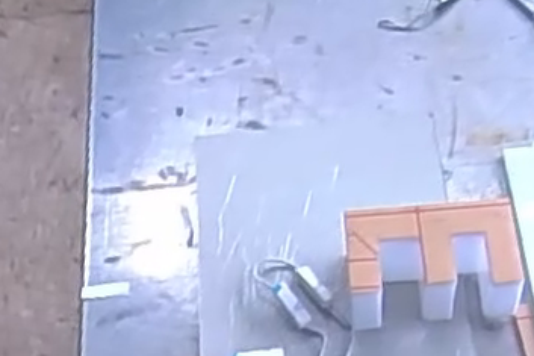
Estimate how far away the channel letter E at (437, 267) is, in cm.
50.4
